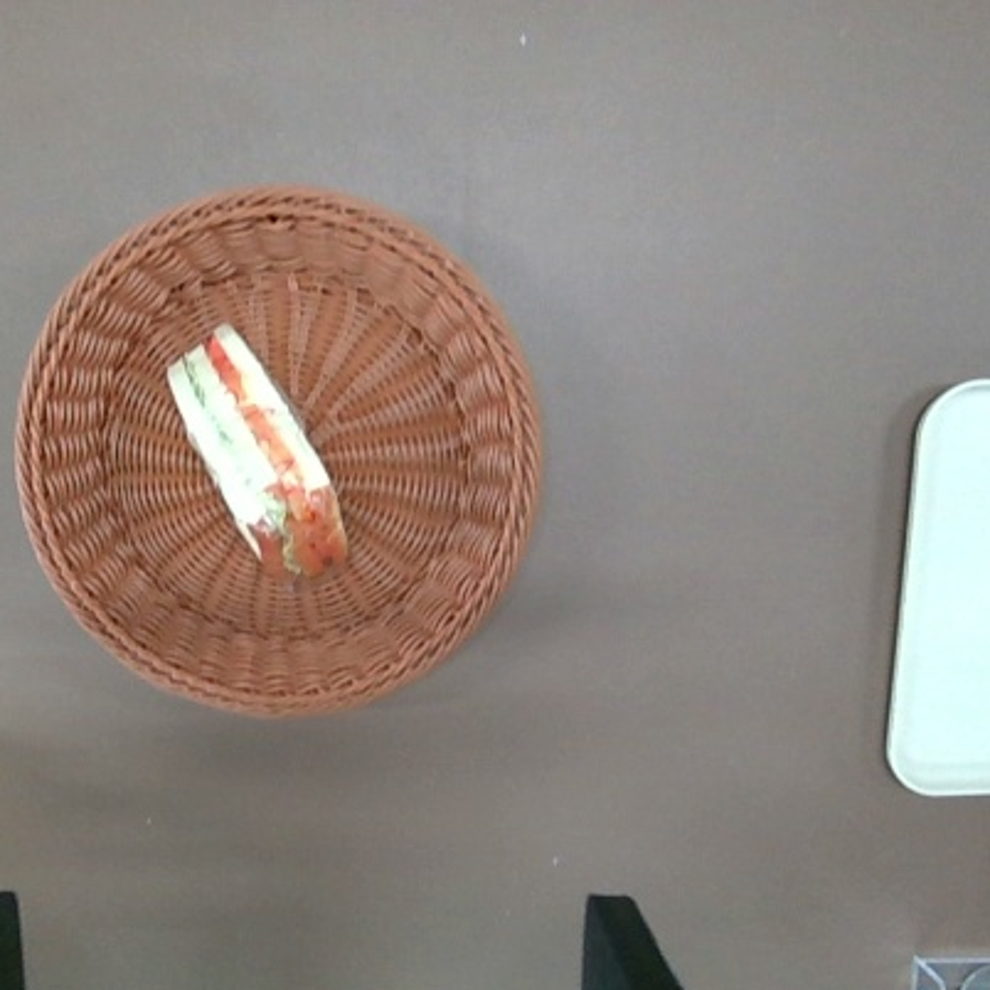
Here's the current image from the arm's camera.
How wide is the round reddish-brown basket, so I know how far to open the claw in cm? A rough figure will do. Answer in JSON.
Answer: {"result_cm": 29}
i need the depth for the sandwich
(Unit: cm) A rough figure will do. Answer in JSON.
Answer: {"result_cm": 48}
